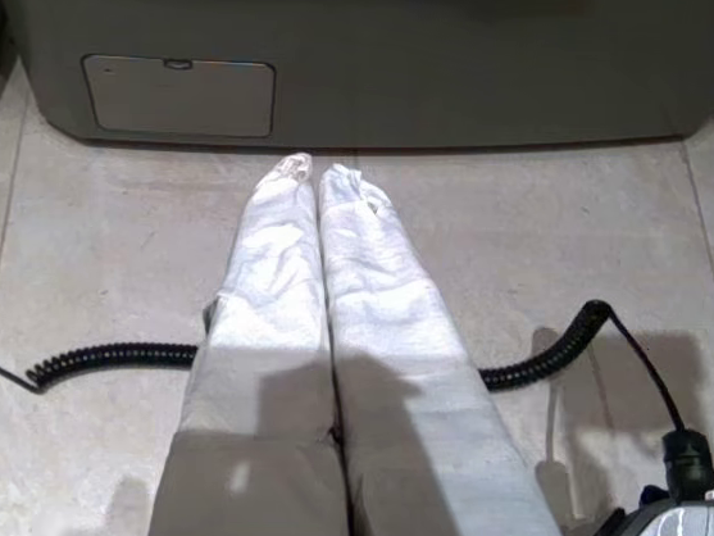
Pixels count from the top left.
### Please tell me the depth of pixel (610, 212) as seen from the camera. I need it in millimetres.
I'd say 841 mm.

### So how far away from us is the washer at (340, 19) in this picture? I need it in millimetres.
I'd estimate 638 mm.

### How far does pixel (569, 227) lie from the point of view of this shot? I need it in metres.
The depth is 0.828 m.

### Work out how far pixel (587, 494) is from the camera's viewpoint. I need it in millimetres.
About 721 mm.

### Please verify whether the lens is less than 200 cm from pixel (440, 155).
yes

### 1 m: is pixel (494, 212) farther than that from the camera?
no

